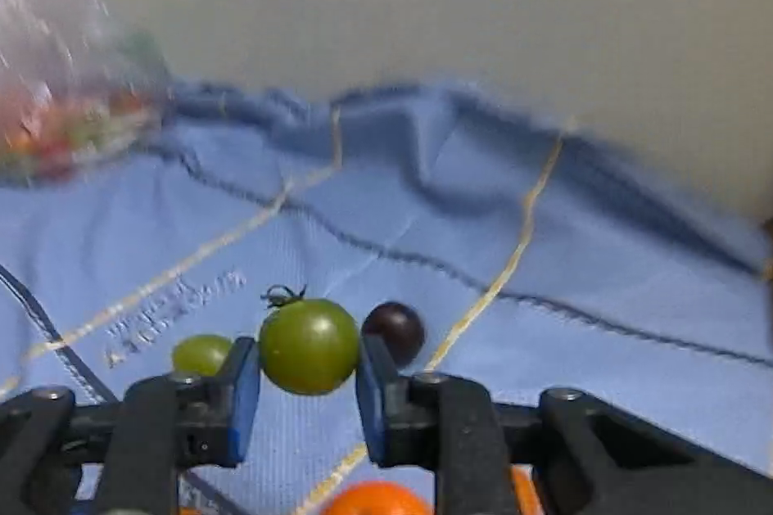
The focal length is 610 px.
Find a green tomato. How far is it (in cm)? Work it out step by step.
Pixel: (308, 337)
Edges: (303, 394), (313, 299)
Apparent span = sqrt((313 - 303)^2 + (394 - 299)^2) = 96 px
Actual span: about 2.3 cm
Distance from the camera = focal length * actual span / apparent span = 610 * 2.3 / 96 = 14.6 cm
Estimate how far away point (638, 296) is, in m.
0.273
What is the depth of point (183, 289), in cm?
32.9
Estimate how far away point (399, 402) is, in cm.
10.3
